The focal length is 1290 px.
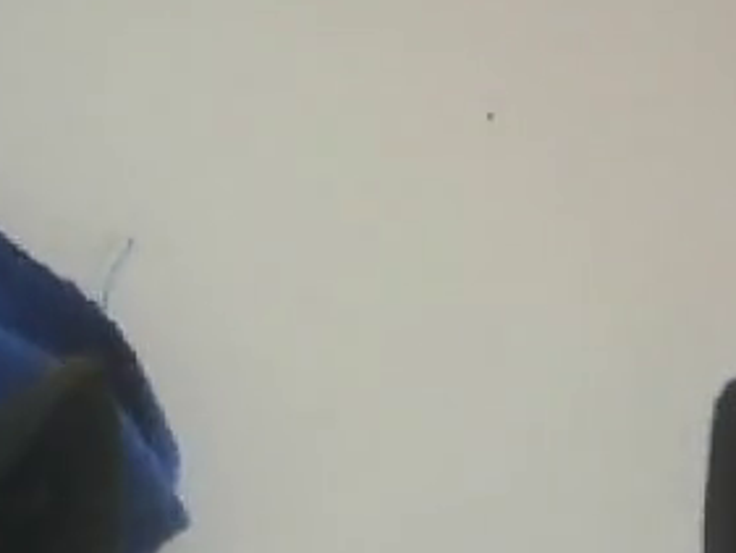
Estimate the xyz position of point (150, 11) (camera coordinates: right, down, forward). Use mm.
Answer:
(-41, -50, 241)

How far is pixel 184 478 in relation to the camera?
8.51 inches

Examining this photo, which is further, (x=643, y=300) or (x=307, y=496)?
(x=643, y=300)

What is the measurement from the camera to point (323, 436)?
231mm

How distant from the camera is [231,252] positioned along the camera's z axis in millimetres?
233

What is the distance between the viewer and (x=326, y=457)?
0.23 meters

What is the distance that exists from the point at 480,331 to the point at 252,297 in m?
0.05

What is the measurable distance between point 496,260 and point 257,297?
5.5 cm

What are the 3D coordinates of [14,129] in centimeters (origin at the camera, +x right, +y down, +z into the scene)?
(-6.0, -2.5, 22.0)

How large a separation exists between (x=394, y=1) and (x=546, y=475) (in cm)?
10.3

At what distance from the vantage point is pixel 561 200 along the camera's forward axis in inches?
10.96

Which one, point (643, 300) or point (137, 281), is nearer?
point (137, 281)

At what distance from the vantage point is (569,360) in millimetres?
264

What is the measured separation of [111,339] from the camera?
213 millimetres

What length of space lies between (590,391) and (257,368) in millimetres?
74

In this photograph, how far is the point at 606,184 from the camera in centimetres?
28.7

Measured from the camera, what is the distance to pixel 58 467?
3.99 inches

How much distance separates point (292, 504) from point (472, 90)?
3.93 inches

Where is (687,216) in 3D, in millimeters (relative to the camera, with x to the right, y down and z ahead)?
(74, -14, 297)

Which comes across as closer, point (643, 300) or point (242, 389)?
point (242, 389)

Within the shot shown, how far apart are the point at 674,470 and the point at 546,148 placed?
0.07m
